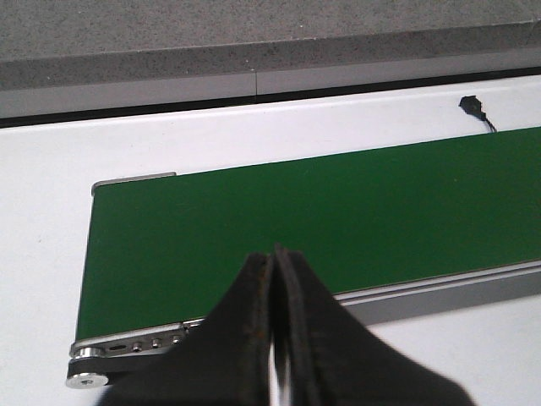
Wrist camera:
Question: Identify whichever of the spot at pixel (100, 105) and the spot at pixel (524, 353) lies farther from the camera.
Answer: The spot at pixel (100, 105)

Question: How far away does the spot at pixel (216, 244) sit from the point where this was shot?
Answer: Approximately 0.352 m

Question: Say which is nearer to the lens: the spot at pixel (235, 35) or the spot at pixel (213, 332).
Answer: The spot at pixel (213, 332)

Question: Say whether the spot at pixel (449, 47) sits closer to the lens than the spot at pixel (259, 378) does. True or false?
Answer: False

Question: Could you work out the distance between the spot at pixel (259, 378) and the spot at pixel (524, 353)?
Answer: Approximately 0.388 m

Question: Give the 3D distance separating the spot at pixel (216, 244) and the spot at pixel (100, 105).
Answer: Approximately 0.317 m

